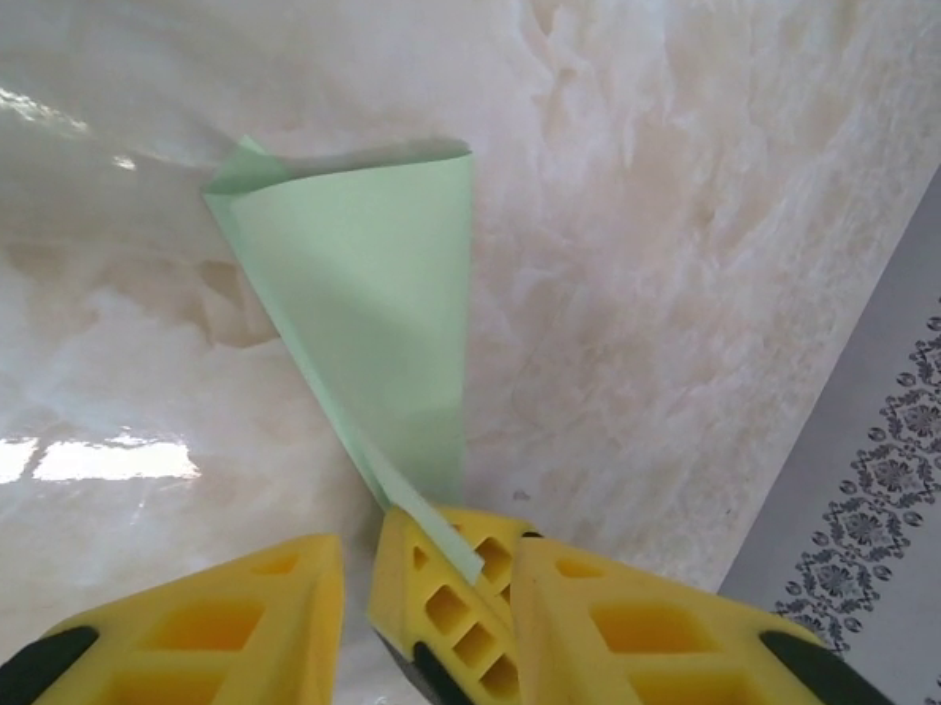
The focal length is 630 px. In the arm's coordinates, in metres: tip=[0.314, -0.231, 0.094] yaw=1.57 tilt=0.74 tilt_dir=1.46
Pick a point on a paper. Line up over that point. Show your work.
Paper: pixel (371, 301)
Where the gripper would land: (197, 355)
Error right in the image: about 0.049 m
Error up in the image: about -0.003 m
Image right, in the arm's axes = (cos(yaw), sin(yaw)) = (cos(1.57), sin(1.57)) = (0.001, 1.000)
Image up, in the arm's axes = (-sin(yaw), cos(yaw)) = (-1.000, 0.001)
Move = error right * image right + error up * image up = 0.049 * (0.001, 1.000) + (-0.003) * (-1.000, 0.001) = (0.003, 0.049) m
Goal = tip + move = (0.314, -0.231) + (0.003, 0.049) = (0.317, -0.182) m
Distance to move = sqrt(0.003^2 + 0.049^2) = 0.049 m
Already lined up (within 0.02 m)? 0.049 >= 0.02, so no
